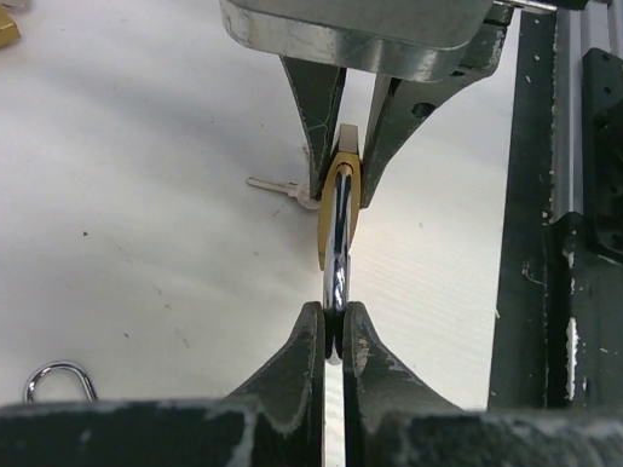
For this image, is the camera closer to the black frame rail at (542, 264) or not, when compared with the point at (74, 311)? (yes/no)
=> no
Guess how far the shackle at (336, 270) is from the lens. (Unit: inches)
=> The depth is 5.5 inches.
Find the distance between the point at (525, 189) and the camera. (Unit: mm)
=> Roughly 322 millimeters.
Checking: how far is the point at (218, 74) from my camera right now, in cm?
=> The depth is 28.5 centimeters.
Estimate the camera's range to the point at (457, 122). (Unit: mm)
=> Roughly 313 millimeters from the viewpoint.
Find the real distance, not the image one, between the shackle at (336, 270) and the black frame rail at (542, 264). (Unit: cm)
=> It comes to 21.1 centimeters.
